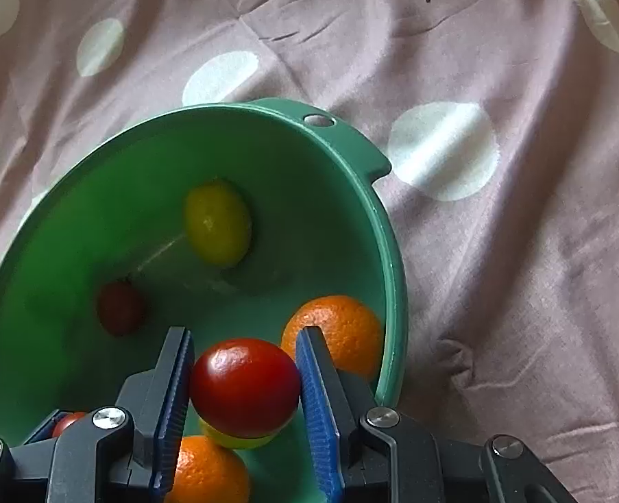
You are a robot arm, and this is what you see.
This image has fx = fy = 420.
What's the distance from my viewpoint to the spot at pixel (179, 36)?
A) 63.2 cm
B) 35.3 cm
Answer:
B
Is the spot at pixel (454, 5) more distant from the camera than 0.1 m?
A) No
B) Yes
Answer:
B
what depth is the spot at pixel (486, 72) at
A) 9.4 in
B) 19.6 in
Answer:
A
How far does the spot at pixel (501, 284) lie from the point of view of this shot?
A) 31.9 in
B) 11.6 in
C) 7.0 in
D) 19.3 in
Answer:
C
